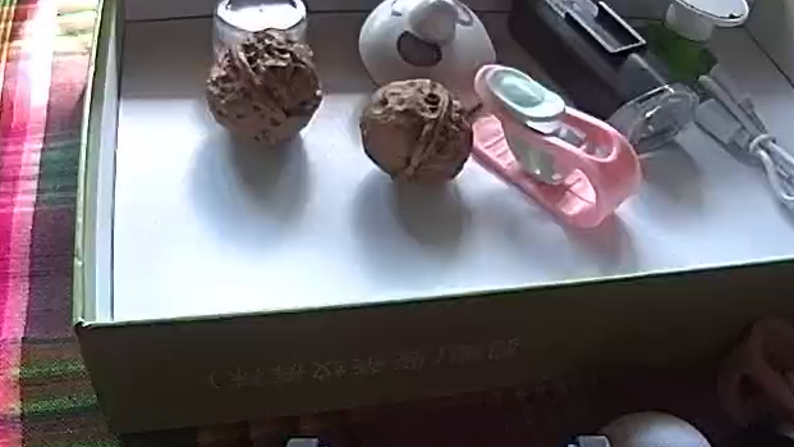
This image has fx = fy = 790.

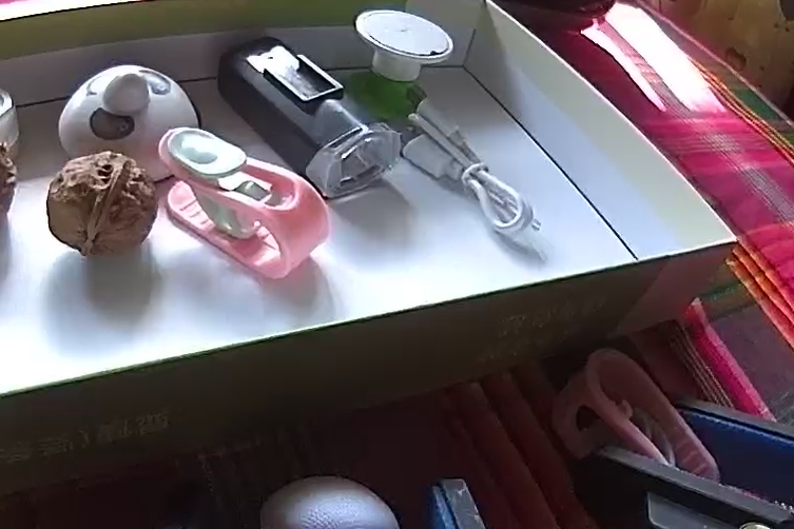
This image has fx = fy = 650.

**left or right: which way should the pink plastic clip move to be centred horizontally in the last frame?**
Right

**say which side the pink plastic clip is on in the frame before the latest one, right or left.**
Right

